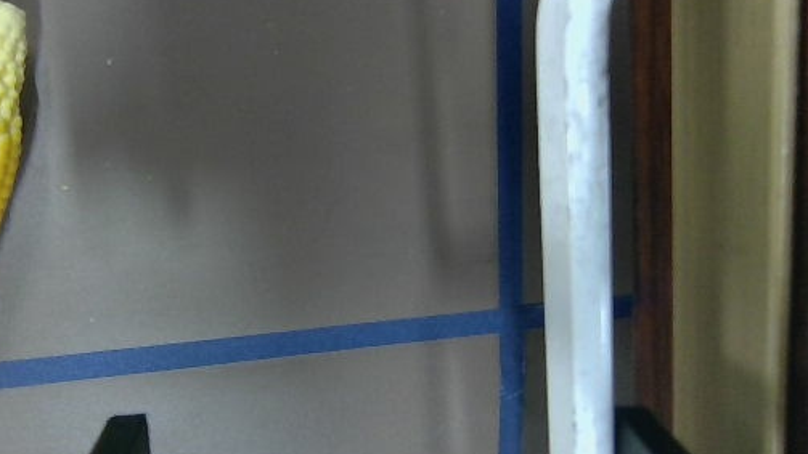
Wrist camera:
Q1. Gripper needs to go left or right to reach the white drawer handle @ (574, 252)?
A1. right

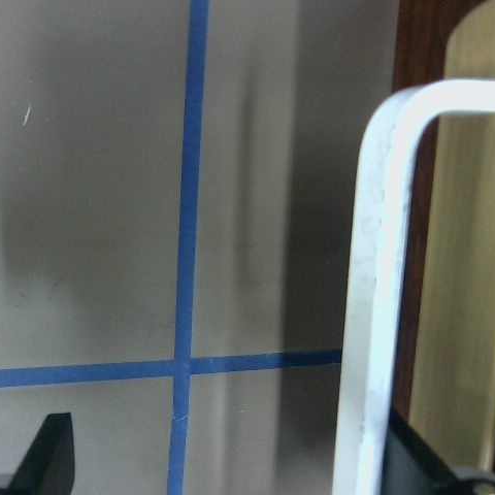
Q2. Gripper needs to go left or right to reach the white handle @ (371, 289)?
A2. right

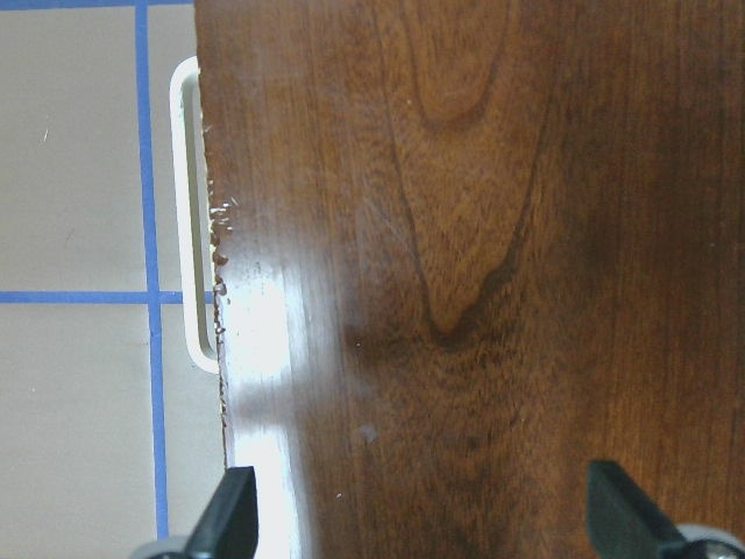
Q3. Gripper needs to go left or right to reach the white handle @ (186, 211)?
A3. left

